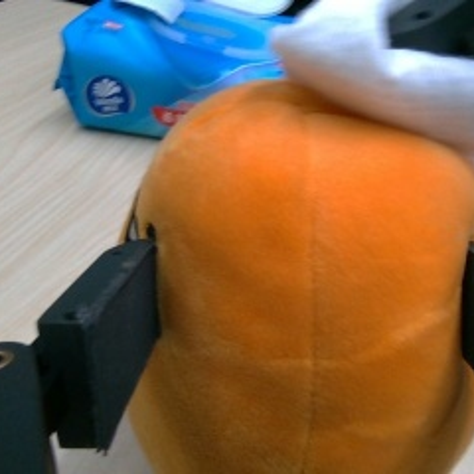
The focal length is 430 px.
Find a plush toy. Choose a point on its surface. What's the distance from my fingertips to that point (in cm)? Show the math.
Where the fingertips would meet: at (301, 265), depth: about 11.4 cm
Plush toy: at (313, 212), depth: about 7.2 cm
Forward = object depth - fingertip depth = 7.2 - 11.4 = -4.2 cm
Right of the fingertips: about -0.2 cm
Down from the fingertips: about -1.2 cm
Straight-line distance = sqrt(forward^2 + right^2 + down^2) = sqrt((-4.2)^2 + (-0.2)^2 + (-1.2)^2) = 4.4 cm
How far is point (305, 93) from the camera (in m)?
0.088
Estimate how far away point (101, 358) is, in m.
0.065
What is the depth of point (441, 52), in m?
0.089
